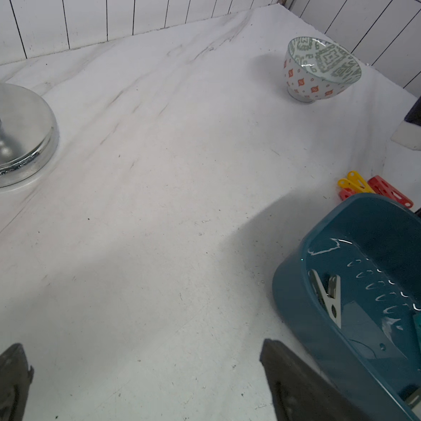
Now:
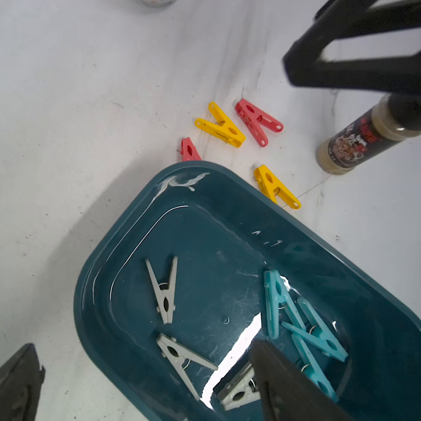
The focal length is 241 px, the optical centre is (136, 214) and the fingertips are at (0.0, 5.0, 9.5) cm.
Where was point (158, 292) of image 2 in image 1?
[326, 299]
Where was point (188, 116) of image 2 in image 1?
[330, 176]
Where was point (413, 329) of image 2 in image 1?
out of view
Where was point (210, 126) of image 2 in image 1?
[354, 186]
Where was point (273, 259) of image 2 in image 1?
out of view
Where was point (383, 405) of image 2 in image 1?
out of view
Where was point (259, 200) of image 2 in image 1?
out of view
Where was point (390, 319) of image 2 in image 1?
out of view
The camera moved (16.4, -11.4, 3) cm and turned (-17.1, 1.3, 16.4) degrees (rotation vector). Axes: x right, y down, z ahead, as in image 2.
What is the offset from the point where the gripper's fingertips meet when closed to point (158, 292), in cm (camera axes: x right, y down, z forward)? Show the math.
Match in image 1: (326, 299)
Lens distortion: small
Corrected for the turn = (326, 299) rotated by (17.1, -1.3, -16.4) degrees = (318, 171)
Parallax in x = 318 − 158 = 160 px
Pixels from centre = 318 − 136 = 182 px
Depth = (focal length × move right − pixels from centre × move ahead) / parallax = (241 × 16.4 − 182 × 3) / 160 = (3952.4 − 546) / 160 = 3406.4 / 160 = 21.3 cm
Right of the camera ≈ 1.9 cm
Down from the camera ≈ 6.5 cm
From the fingertips = (right, down, depth) − fingertips = (1.9, 6.5, 21.3) − (0.0, 5.0, 9.5) = (1.9, 1.5, 11.8) cm
Between the fingers? no
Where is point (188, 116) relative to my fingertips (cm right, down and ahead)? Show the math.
Match in image 1: (330, 176)
Lens distortion: small
Corrected for the turn = (330, 176) rotated by (17.1, -1.3, -16.4) degrees = (315, 37)
Parallax in x = 315 − 188 = 127 px
Pixels from centre = 315 − 136 = 179 px
Depth = (focal length × move right − pixels from centre × move ahead) / parallax = (241 × 16.4 − 179 × 3) / 127 = (3952.4 − 537) / 127 = 3415.4 / 127 = 26.9 cm
Right of the camera ≈ 5.8 cm
Down from the camera ≈ -10.3 cm
From the fingertips = (right, down, depth) − fingertips = (5.8, -10.3, 26.9) − (0.0, 5.0, 9.5) = (5.8, -15.3, 17.4) cm
Between the fingers? no
